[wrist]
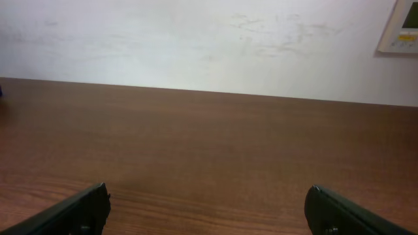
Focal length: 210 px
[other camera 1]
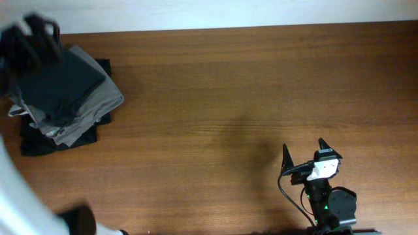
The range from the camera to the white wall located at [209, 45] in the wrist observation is 0.56 m.
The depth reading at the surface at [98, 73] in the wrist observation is 0.65 m.
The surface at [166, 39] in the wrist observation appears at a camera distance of 0.57 m.
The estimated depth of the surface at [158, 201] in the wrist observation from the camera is 0.29 m.
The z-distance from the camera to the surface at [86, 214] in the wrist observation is 0.08 m.
